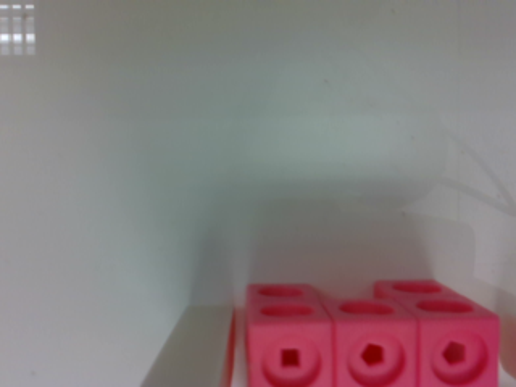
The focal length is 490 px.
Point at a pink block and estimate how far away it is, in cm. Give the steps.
Pixel: (389, 349)
Edges: (334, 343), (415, 343)
Size in pixels = 415 − 334 = 81 px
Real size ≈ 2.2 cm
Depth = focal length × real size / size in pixels = 490 × 2.2 / 81 = 13.3 cm
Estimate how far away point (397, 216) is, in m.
0.17
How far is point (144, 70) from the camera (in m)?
0.17
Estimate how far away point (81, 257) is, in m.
0.17
